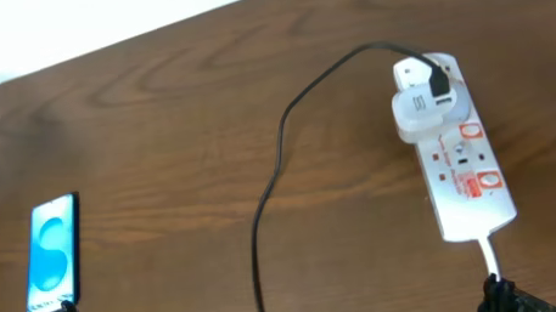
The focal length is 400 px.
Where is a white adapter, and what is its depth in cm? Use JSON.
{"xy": [437, 120], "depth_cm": 36.7}
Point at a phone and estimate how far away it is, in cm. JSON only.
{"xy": [52, 267], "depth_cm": 50.6}
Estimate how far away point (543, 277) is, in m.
0.341
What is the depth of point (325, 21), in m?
0.526
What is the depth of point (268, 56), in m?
0.534
